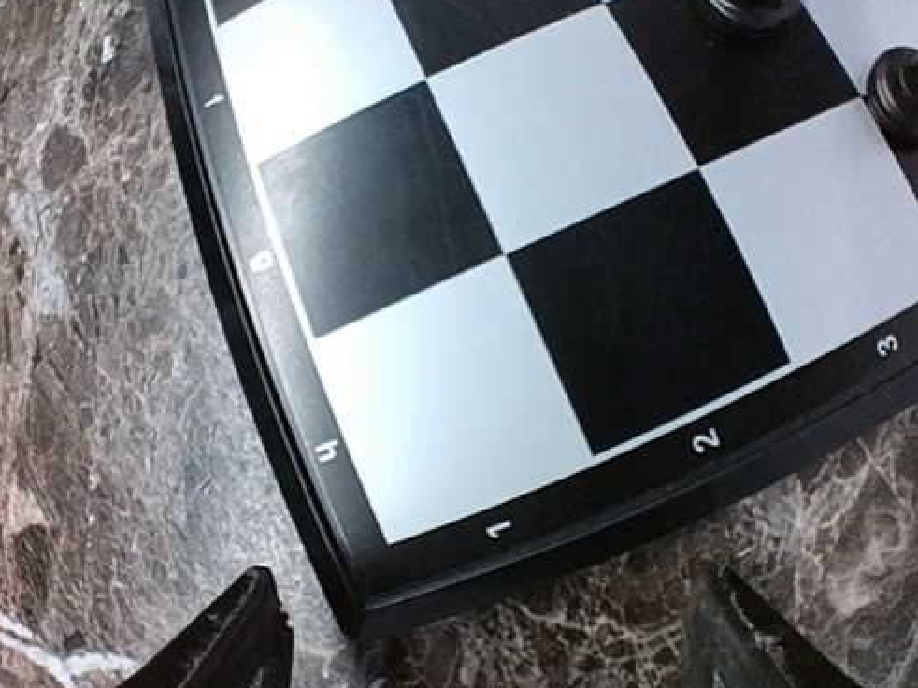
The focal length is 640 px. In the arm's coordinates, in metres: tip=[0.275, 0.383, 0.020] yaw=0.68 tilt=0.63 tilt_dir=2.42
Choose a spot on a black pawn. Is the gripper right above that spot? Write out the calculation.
Black pawn: pixel (909, 83)
Where the gripper would land: (489, 599)
Gap right in the picture ≈ 0.073 m
Gap up in the picture ≈ 0.082 m
Picture right, in the arm's axes = (cos(yaw), sin(yaw)) = (cos(0.68), sin(0.68)) = (0.778, 0.629)
Picture up, in the arm's axes = (-sin(yaw), cos(yaw)) = (-0.629, 0.778)
Move = gap right × picture right + gap up × picture up = 0.073 × (0.778, 0.629) + 0.082 × (-0.629, 0.778) = (0.005, 0.110) m
Target = tip + move = (0.275, 0.383) + (0.005, 0.110) = (0.280, 0.493) m
Length of the move = √(0.005² + 0.110²) = 0.110 m
Lined up (within 0.02 m)? 0.110 ≥ 0.02, so no
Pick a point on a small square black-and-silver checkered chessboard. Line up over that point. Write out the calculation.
Small square black-and-silver checkered chessboard: pixel (573, 221)
Where the gripper would land: (489, 599)
Gap right in the picture ≈ 0.014 m
Gap up in the picture ≈ 0.062 m
Picture right, in the arm's axes = (cos(yaw), sin(yaw)) = (cos(0.68), sin(0.68)) = (0.778, 0.629)
Picture up, in the arm's axes = (-sin(yaw), cos(yaw)) = (-0.629, 0.778)
Move = gap right × picture right + gap up × picture up = 0.014 × (0.778, 0.629) + 0.062 × (-0.629, 0.778) = (-0.028, 0.057) m
Target = tip + move = (0.275, 0.383) + (-0.028, 0.057) = (0.247, 0.440) m
Length of the move = √((-0.028)² + 0.057²) = 0.064 m
Lined up before the move (within 0.02 m)? 0.064 ≥ 0.02, so no
